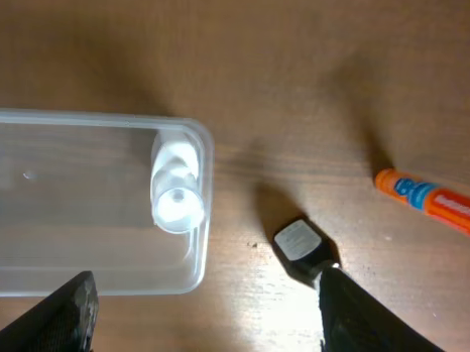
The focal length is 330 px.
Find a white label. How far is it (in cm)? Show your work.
Pixel: (298, 240)
Endpoints: (283, 250), (312, 229)
Size in the image = √((312 - 283)² + (250 - 229)²) = 36 px
Physical size ≈ 3.5 cm
Distance = focal length × physical size / size in the image = 330 × 3.5 / 36 = 32.1 cm
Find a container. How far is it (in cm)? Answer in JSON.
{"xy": [13, 192], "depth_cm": 32.3}
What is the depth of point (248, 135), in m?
0.329
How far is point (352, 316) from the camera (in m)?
0.074
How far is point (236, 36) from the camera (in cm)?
30.6
